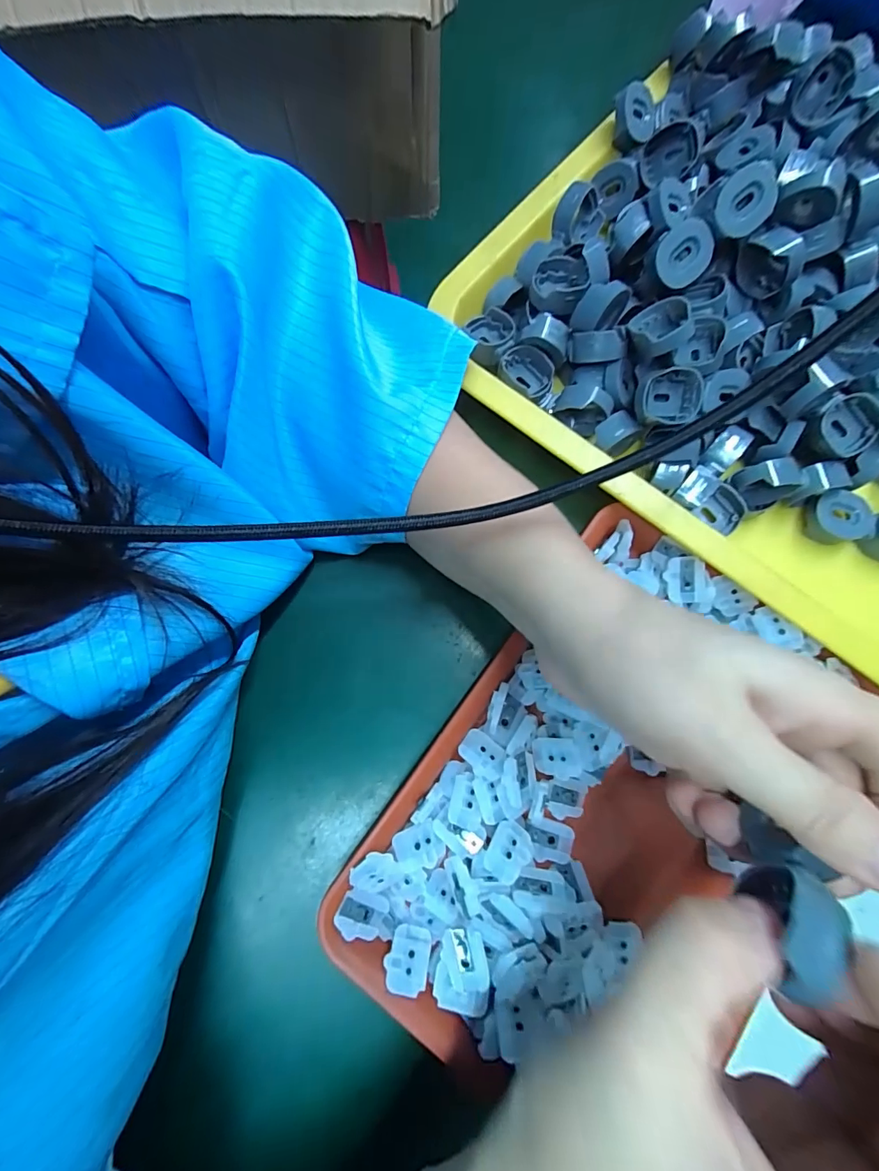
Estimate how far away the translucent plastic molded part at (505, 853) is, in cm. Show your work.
Edges: (519, 824), (492, 878)
Physical size ≈ 2.5 cm
Apparent size = √((519 - 492)² + (878 - 824)²) = 60 px
Focal length ≈ 450 px
Depth = focal length · physical size / apparent size = 450 · 2.5 / 60 = 18.8 cm
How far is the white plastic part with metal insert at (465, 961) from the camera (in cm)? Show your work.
Edges: (458, 928), (471, 991)
Physical size ≈ 2.6 cm
Apparent size = √((471 - 458)² + (991 - 928)²) = 64 px
Depth = focal length · physical size / apparent size = 450 · 2.6 / 64 = 18.3 cm
